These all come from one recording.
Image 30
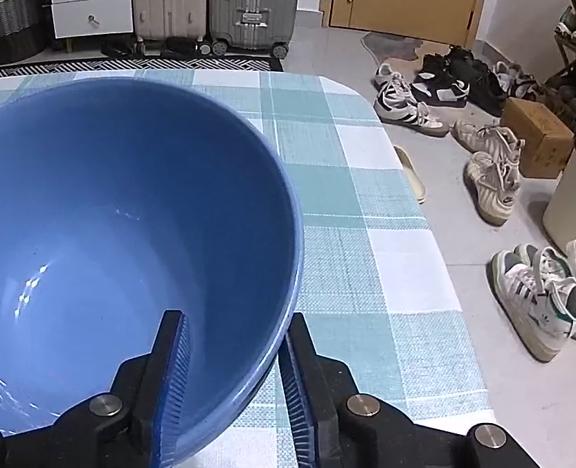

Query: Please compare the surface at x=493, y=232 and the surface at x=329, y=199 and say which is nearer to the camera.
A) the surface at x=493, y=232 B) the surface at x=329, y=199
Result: B)
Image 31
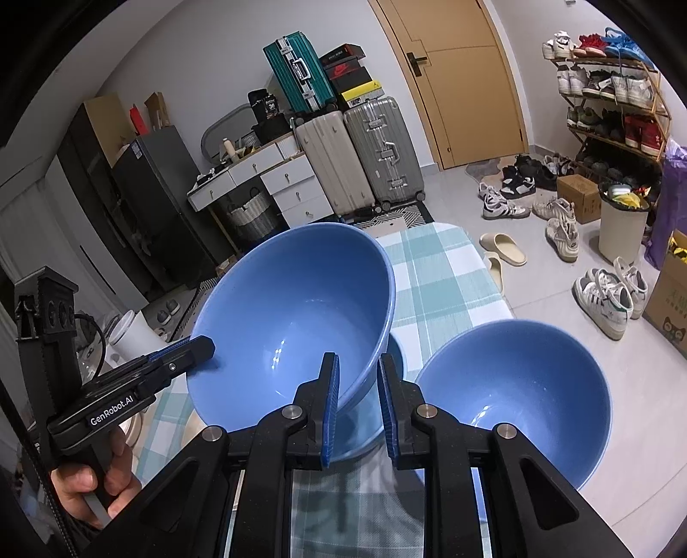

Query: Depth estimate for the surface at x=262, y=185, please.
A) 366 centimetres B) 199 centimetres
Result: B)
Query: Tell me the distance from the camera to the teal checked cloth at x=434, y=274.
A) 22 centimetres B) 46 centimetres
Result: B)
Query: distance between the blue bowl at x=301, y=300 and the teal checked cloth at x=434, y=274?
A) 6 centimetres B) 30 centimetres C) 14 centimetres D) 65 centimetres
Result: B)
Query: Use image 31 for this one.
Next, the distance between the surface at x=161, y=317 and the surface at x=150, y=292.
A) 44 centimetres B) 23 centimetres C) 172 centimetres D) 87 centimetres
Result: D)
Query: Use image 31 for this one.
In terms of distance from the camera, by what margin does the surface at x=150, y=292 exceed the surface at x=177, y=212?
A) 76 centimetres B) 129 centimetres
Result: A)
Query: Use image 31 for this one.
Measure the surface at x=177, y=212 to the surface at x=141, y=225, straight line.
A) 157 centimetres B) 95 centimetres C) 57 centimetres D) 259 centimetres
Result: C)
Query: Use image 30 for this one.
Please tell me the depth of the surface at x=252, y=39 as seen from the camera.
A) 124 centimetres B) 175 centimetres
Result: B)
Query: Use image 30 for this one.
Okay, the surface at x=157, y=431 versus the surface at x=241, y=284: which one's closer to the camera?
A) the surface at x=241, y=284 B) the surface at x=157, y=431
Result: B)
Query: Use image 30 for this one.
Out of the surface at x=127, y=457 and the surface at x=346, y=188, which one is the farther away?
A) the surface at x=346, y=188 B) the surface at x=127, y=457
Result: A)
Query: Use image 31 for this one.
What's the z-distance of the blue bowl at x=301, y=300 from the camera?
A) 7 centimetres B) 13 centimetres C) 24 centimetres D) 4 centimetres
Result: C)
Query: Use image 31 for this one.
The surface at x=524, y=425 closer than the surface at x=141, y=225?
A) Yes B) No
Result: A)
